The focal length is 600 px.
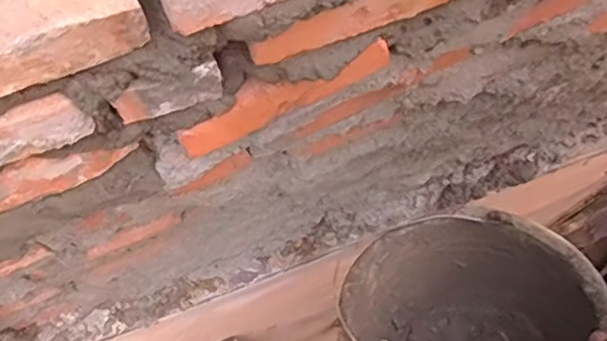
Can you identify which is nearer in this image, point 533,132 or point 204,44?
point 204,44

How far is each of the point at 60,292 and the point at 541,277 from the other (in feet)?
1.82

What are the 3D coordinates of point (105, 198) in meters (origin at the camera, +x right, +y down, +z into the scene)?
(-0.151, 0.022, 0.448)

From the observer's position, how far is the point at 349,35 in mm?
413

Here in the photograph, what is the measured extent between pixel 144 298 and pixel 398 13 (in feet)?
1.66

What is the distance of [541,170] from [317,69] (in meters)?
0.58

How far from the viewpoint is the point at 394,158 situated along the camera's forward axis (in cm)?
69.7

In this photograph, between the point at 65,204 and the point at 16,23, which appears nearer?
the point at 16,23

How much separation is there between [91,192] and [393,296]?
1.331 ft

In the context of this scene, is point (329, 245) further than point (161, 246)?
Yes

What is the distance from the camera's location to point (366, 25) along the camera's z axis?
1.353ft

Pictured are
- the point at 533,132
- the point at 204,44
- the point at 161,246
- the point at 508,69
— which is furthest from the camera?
the point at 533,132

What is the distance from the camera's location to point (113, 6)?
31.5cm

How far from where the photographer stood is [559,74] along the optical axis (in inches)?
25.52

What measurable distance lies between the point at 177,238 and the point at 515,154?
0.51 meters

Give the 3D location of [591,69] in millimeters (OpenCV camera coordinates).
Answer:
(304, -107, 665)

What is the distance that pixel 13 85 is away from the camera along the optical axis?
328 mm

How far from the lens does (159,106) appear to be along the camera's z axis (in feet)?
1.31

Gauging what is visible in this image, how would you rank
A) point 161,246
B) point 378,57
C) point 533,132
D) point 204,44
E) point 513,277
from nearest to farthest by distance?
point 204,44
point 378,57
point 161,246
point 513,277
point 533,132

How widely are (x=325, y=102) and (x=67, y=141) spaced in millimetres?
196

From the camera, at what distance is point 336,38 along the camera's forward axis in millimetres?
411

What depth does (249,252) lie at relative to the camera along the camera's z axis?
782 millimetres

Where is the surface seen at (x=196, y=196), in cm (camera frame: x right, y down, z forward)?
(-9.8, 2.4, 54.3)
